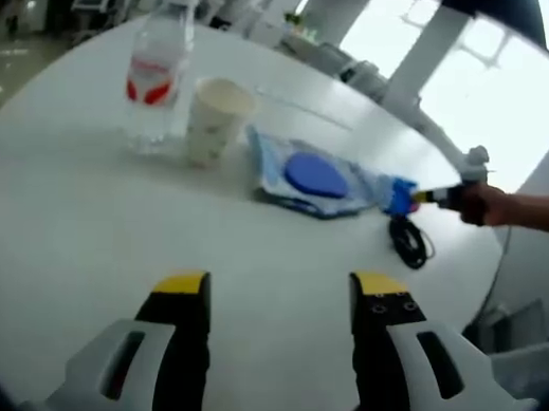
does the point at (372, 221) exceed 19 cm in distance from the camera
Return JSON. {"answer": true}
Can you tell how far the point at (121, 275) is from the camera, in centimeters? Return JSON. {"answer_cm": 13.1}
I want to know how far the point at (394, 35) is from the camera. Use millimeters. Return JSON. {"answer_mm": 2363}
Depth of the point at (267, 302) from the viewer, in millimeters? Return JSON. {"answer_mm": 176}
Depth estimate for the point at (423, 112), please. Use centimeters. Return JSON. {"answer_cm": 209.6}
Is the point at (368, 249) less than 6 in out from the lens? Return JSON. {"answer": false}
